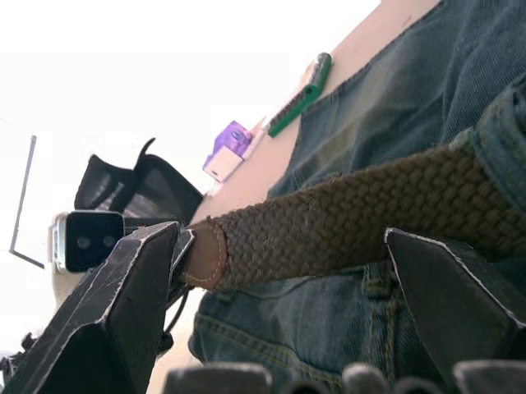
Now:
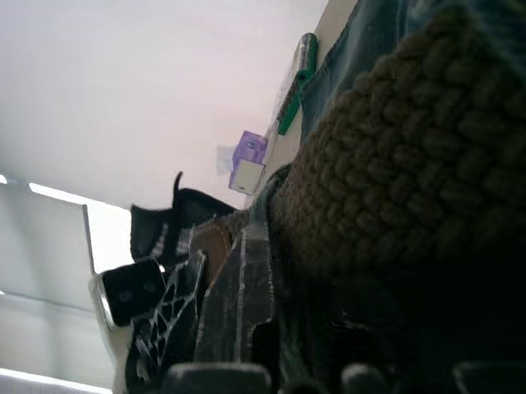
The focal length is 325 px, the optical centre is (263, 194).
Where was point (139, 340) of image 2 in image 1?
hidden
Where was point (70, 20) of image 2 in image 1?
out of view
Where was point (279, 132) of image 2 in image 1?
[268, 133]
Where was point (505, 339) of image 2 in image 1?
on the gripper
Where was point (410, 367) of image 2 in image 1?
on the gripper
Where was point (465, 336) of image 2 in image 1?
on the gripper
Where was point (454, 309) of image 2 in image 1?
on the gripper
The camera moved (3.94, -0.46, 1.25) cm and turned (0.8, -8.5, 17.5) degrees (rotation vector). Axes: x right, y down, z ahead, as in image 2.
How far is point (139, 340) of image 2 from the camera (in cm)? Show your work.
In image 1: hidden, so can't triangulate
Depth ≈ 18.6 cm
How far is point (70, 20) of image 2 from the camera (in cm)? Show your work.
In image 1: out of view, so can't triangulate
Depth ≈ 90.9 cm
